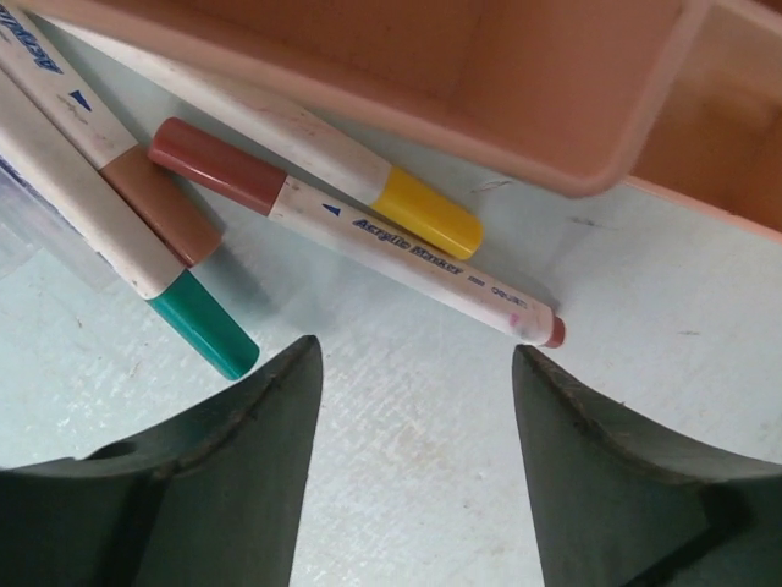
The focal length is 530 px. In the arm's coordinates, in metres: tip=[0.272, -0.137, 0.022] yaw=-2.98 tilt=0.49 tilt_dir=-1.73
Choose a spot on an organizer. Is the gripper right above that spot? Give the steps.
Organizer: pixel (745, 104)
Going straight down, the gripper lands at: (407, 335)
Offset right in the picture ~ 0.086 m
Offset up in the picture ~ 0.066 m
Picture right, in the arm's axes = (cos(yaw), sin(yaw)) = (cos(-2.98), sin(-2.98)) = (-0.987, -0.161)
Picture up, in the arm's axes = (-sin(yaw), cos(yaw)) = (0.161, -0.987)
Move = offset right * picture right + offset up * picture up = 0.086 * (-0.987, -0.161) + 0.066 * (0.161, -0.987) = (-0.074, -0.079) m
Target = tip + move = (0.272, -0.137) + (-0.074, -0.079) = (0.198, -0.216) m
Distance to move = sqrt((-0.074)**2 + (-0.079)**2) = 0.108 m
Lined up (within 0.02 m)? 0.108 >= 0.02, so no
